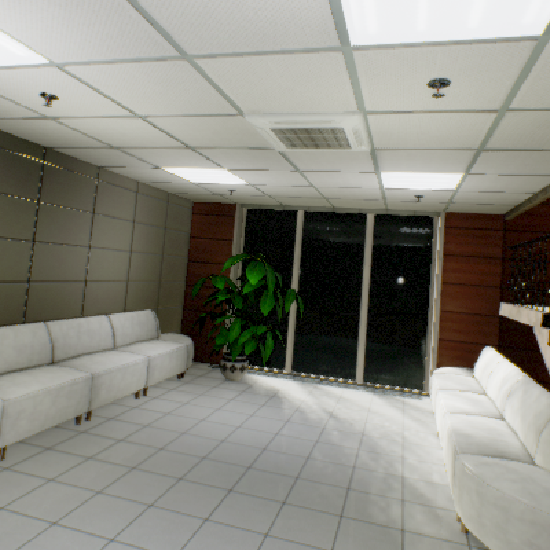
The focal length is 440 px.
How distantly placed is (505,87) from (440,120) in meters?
0.69

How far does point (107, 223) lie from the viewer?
6.72 metres

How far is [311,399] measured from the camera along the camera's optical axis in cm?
719

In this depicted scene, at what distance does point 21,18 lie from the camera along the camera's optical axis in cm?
236

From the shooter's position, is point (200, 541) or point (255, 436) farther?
point (255, 436)

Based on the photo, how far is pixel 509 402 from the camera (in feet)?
15.4

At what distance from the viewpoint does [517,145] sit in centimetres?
379

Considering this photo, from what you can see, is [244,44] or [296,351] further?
[296,351]

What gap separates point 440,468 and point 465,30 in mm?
4479

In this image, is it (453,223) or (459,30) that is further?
(453,223)

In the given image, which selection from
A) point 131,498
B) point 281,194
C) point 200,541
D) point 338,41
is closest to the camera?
point 338,41

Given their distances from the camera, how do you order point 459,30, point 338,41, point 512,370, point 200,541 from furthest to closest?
point 512,370 → point 200,541 → point 338,41 → point 459,30

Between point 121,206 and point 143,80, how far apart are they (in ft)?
13.8

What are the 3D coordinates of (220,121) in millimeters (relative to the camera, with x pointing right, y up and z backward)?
(-486, 1386, -3850)

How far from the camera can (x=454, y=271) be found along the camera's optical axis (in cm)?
781

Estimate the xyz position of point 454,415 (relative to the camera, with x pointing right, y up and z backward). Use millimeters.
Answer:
(1934, -1494, -4848)

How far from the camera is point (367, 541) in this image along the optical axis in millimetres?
3558

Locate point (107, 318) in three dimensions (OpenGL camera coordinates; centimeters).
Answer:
(-252, -62, -679)

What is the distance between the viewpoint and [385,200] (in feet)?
23.6

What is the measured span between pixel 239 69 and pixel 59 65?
4.24ft

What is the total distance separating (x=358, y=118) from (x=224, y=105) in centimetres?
107

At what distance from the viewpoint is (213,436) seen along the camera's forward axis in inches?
211

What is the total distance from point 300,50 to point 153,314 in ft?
20.6
